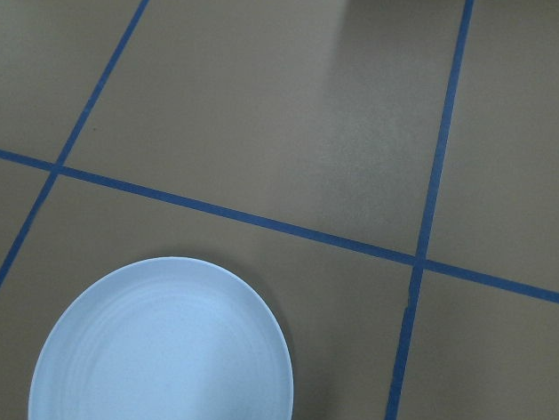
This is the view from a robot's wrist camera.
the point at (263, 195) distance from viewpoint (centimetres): 43.5
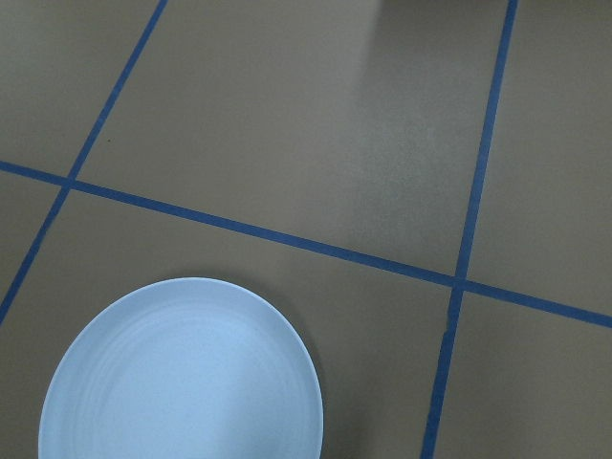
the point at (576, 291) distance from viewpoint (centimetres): 39.1
